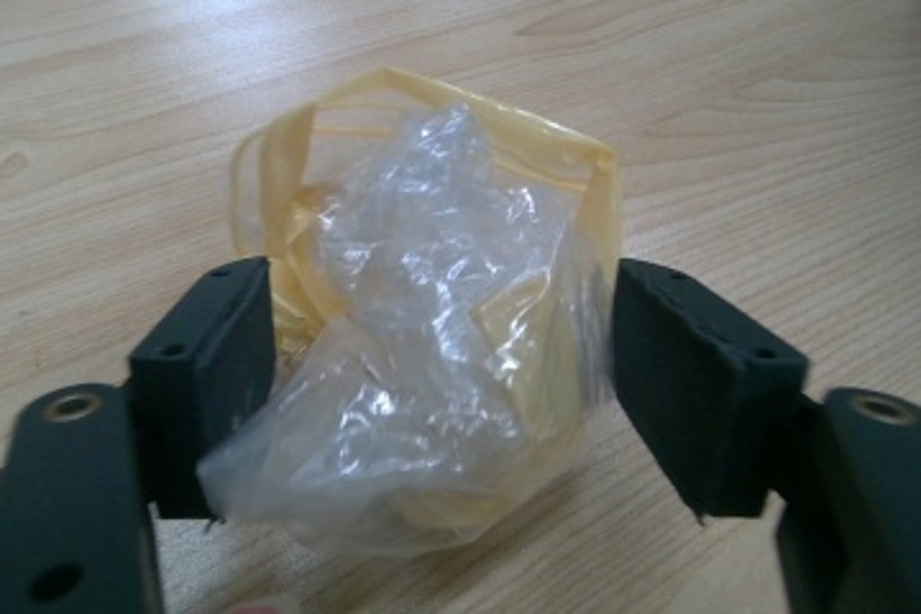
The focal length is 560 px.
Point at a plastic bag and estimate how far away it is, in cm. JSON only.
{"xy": [415, 431], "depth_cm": 8.0}
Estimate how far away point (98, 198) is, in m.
0.137
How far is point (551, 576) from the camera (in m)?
0.103
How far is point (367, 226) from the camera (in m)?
0.103
